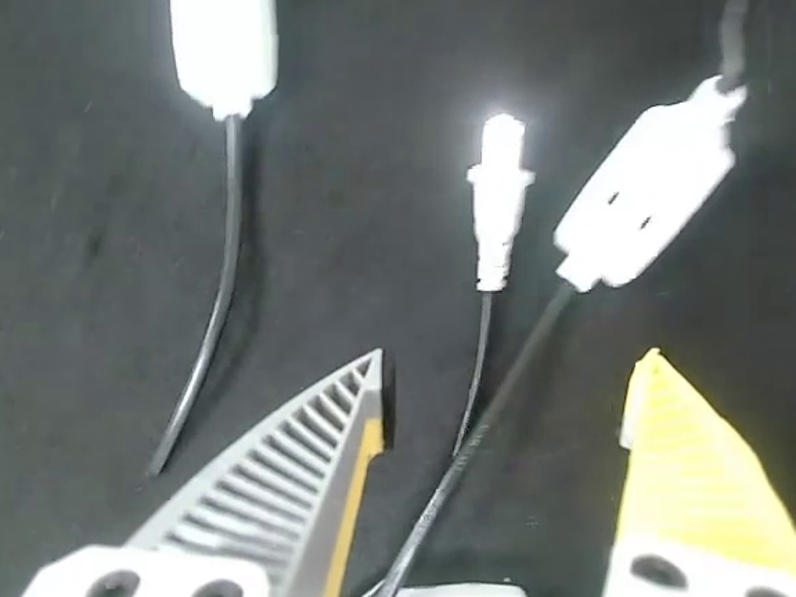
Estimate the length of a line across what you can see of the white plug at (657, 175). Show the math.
True span: about 7.2 cm
Edges: (572, 282), (725, 93)
Span in the image = sqrt((725 - 572)^2 + (282 - 93)^2) = 243 px
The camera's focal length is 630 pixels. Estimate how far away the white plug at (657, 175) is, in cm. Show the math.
Depth = focal length * true span / span in the image = 630 * 7.2 / 243 = 18.7 cm
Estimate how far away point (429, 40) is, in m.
0.22
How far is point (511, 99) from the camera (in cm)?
21.4
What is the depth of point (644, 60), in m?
0.21
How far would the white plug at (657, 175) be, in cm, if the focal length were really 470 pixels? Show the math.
Depth = focal length * true span / span in the image = 470 * 7.2 / 243 = 13.9 cm
